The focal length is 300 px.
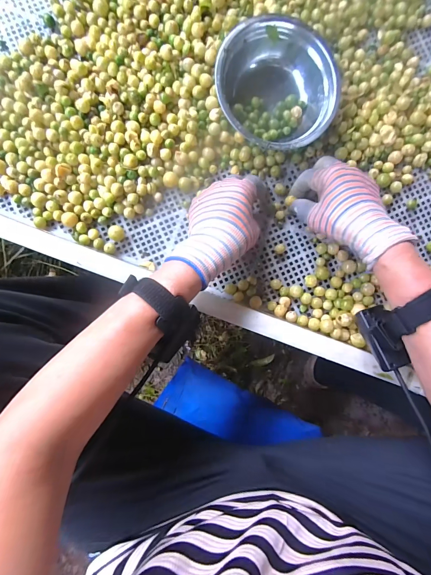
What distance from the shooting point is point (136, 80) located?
39.6 centimetres

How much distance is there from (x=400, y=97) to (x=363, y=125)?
0.062m

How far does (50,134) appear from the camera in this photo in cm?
38.9

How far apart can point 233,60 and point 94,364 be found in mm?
374

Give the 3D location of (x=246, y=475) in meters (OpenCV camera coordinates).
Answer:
(0.038, 0.226, 0.358)

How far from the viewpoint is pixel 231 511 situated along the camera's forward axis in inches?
10.38

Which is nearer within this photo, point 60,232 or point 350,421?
point 60,232

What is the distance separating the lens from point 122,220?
0.402 metres

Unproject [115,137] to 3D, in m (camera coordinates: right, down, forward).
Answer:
(-0.129, -0.193, 0.382)

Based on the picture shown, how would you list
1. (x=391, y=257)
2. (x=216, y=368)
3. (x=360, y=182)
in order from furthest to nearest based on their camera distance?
(x=216, y=368)
(x=360, y=182)
(x=391, y=257)

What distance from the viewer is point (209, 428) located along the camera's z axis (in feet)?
1.606

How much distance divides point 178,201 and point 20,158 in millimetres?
213

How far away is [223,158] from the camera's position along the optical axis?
1.326 ft

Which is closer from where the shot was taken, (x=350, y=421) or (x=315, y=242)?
(x=315, y=242)

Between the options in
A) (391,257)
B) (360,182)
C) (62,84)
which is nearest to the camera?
(391,257)

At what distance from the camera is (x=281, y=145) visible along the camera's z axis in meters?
0.354

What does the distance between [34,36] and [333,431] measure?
897mm

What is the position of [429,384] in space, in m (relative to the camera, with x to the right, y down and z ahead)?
(0.197, 0.090, 0.274)

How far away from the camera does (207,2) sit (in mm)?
398

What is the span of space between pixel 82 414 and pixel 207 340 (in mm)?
456

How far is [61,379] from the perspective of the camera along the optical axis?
219 millimetres

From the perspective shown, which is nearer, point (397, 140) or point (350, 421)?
point (397, 140)

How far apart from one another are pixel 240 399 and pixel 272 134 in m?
0.406
